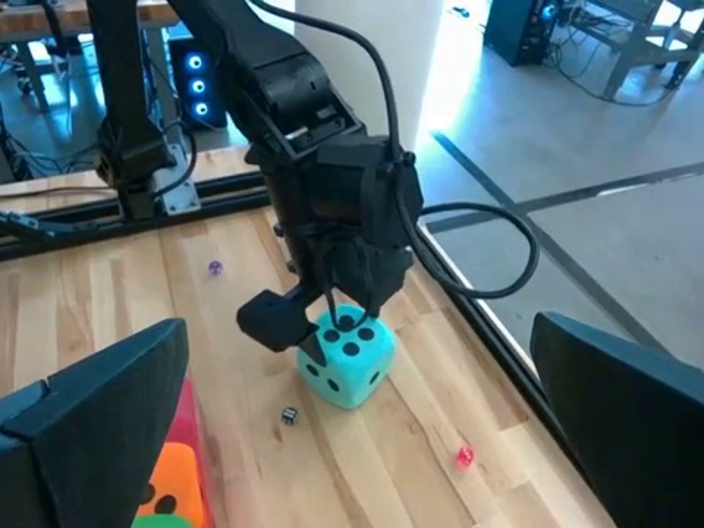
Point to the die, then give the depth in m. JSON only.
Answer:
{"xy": [346, 360], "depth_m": 0.476}

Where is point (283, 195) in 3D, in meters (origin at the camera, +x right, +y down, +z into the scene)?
(-0.055, -0.055, 0.381)

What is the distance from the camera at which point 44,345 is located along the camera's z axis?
1.797ft

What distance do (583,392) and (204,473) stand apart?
0.457 meters

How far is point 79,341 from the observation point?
21.94 inches

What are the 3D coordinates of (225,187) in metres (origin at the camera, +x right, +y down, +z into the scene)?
(-0.207, -0.126, 0.771)

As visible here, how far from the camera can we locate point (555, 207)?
2.273m

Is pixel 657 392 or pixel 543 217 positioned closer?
pixel 657 392

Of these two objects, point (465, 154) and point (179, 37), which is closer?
point (179, 37)

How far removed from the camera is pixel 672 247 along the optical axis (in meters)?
2.133

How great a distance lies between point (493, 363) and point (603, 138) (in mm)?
2644

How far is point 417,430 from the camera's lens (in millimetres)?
520

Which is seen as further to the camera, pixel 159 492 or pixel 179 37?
pixel 179 37

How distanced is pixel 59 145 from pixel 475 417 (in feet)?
7.987

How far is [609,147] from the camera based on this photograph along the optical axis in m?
2.706

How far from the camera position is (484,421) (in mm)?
534

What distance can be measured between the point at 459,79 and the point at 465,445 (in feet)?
10.176

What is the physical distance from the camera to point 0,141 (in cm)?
145.2
